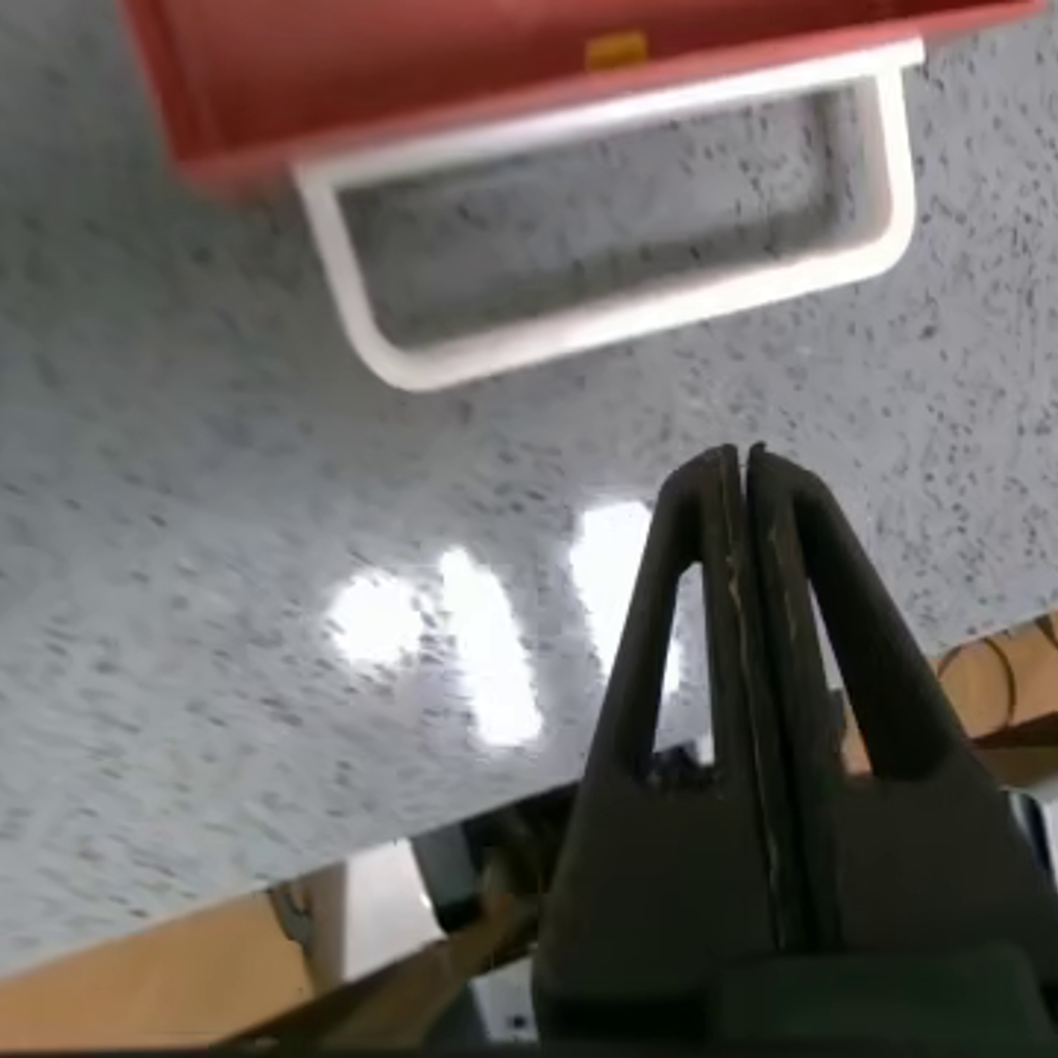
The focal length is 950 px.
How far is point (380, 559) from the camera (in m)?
0.261
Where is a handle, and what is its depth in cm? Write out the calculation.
Location: (683, 298)
Endpoints: (331, 284), (908, 159)
Apparent size = √((908 − 331)² + (284 − 159)²) = 590 px
Real size ≈ 14.7 cm
Depth = focal length × real size / apparent size = 950 × 14.7 / 590 = 23.7 cm
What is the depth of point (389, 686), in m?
0.270
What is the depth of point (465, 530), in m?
0.267
